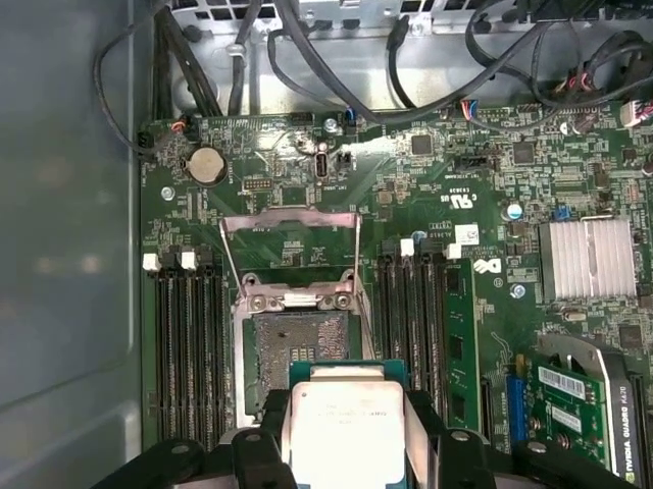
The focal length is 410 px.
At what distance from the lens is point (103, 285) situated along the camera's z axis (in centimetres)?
19.5

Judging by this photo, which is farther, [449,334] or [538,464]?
[449,334]

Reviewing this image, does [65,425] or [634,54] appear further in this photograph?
[634,54]

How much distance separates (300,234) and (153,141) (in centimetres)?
10.1

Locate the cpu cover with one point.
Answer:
[291, 218]

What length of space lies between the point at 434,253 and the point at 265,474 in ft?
0.506

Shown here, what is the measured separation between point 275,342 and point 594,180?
20.2 centimetres

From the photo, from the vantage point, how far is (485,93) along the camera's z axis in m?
0.244

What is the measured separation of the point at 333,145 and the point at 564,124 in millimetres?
134

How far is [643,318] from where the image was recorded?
0.731 feet

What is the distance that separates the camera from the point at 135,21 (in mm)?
231

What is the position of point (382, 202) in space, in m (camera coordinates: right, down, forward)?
(0.033, -0.026, 0.227)

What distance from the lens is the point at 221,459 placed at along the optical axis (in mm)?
105

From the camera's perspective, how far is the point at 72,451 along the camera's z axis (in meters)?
0.169

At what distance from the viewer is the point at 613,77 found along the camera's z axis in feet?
0.800

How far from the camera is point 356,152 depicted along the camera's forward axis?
23.2cm

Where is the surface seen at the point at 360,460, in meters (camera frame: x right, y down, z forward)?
(0.014, 0.079, 0.150)

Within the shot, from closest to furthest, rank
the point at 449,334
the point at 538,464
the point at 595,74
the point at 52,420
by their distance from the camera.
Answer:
the point at 538,464 → the point at 52,420 → the point at 449,334 → the point at 595,74
